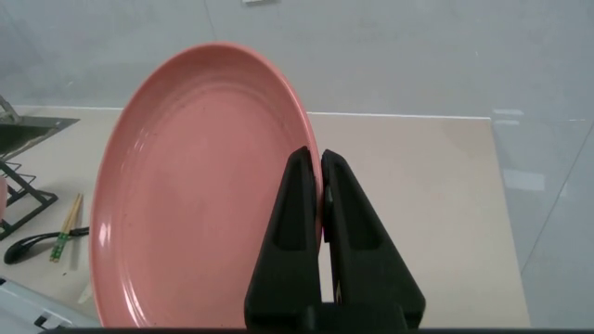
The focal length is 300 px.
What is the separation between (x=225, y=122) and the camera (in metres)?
0.158

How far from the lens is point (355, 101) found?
71.5 centimetres

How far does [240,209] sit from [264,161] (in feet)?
0.089

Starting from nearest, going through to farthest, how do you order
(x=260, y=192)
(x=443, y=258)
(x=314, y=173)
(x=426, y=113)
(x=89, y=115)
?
(x=314, y=173), (x=260, y=192), (x=443, y=258), (x=426, y=113), (x=89, y=115)

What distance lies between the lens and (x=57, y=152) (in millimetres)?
861

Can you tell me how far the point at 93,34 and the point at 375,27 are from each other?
85.2cm

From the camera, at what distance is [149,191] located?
0.602 feet

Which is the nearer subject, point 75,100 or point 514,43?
point 514,43

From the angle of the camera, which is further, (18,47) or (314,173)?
(18,47)

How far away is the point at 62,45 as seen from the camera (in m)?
1.011

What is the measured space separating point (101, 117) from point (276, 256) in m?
1.175

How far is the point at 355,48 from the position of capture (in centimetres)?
64.0

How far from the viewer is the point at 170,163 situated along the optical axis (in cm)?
17.7

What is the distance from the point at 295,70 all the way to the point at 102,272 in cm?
63.2

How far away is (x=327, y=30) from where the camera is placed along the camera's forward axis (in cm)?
64.1

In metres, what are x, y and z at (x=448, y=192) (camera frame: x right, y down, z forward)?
(0.240, 0.041, 0.472)

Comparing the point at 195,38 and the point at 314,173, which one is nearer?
the point at 314,173

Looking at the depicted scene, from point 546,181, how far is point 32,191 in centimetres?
109.0

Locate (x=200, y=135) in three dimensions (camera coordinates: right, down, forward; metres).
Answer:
(-0.052, -0.017, 0.167)

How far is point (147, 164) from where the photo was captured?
0.185 meters

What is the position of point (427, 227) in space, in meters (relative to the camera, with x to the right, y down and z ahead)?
(0.187, 0.087, 0.426)

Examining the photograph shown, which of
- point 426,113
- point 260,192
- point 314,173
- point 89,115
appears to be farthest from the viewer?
point 89,115

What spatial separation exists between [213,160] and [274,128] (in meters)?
0.042
